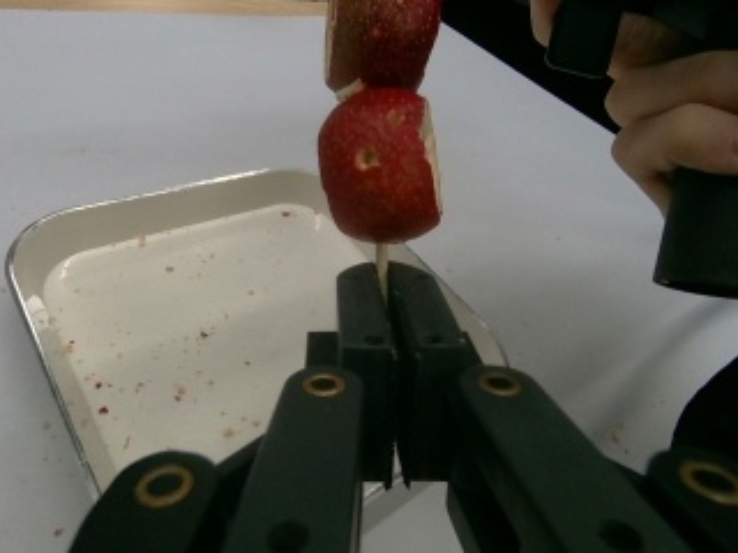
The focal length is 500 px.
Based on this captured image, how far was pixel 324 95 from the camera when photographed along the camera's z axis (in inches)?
14.30

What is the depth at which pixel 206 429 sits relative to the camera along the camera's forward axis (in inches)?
6.22

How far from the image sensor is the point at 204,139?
0.279 m

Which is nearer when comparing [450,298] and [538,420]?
[538,420]

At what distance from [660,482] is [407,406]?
0.113 ft

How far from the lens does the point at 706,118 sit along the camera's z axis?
131mm

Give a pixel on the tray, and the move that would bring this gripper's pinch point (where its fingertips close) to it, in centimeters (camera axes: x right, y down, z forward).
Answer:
(42, 247), offset (-12.4, -1.7, 6.5)

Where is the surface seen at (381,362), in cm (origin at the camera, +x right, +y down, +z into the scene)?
(0.2, 1.3, 7.8)

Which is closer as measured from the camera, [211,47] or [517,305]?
[517,305]

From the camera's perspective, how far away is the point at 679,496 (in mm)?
57

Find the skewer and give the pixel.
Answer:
(381,261)

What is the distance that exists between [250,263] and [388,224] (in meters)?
0.139

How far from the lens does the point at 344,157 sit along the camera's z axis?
0.086 metres

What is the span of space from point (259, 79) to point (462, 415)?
1.109 ft

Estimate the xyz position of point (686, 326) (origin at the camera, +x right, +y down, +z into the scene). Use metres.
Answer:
(0.171, 0.027, 0.283)

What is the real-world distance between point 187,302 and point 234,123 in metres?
0.152

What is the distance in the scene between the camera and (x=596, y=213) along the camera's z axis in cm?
35.0

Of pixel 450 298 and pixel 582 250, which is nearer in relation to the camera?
pixel 450 298

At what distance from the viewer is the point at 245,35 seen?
403 mm
